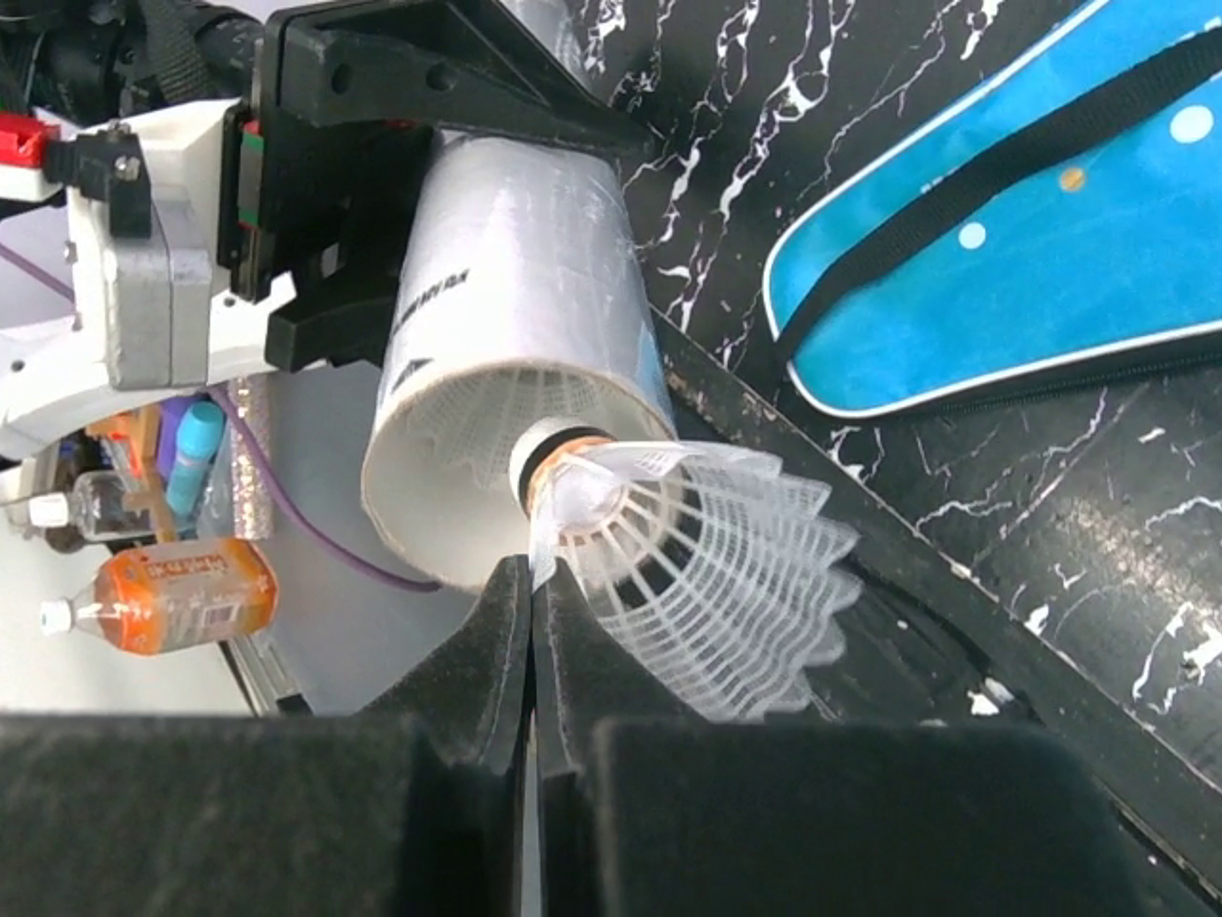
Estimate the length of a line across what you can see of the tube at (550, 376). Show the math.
True size ~ 6.1 cm
Edges: (389, 344), (669, 400)
Size in pixels = sqrt((669 - 389)**2 + (400 - 344)**2) = 286 px
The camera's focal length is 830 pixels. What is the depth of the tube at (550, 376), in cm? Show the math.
Distance = focal length * true size / size in pixels = 830 * 6.1 / 286 = 17.7 cm
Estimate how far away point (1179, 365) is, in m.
0.305
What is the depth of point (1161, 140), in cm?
29.4
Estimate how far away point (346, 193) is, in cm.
26.6
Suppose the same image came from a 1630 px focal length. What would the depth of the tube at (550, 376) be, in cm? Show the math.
Distance = focal length * true size / size in pixels = 1630 * 6.1 / 286 = 34.8 cm
